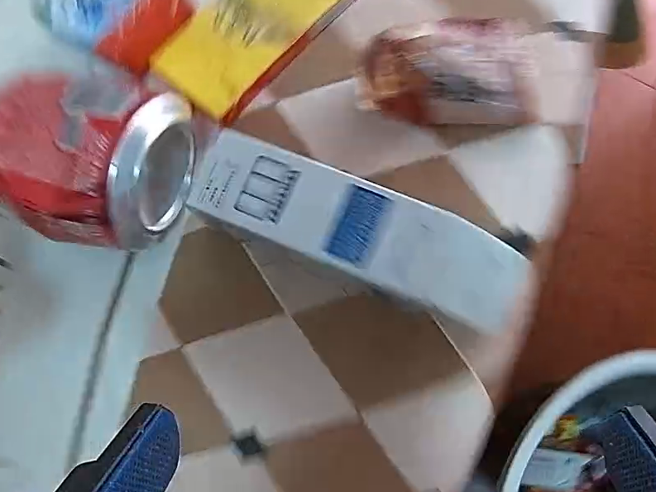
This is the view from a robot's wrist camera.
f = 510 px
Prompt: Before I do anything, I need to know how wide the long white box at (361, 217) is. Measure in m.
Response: about 0.033 metres

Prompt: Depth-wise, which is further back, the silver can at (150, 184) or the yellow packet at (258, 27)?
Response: the yellow packet

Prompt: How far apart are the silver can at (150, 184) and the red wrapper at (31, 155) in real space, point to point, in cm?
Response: about 5.5 centimetres

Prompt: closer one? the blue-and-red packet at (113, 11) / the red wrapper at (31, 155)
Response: the red wrapper

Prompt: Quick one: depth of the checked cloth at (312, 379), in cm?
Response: about 20.4 centimetres

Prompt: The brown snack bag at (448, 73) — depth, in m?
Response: about 0.204 metres

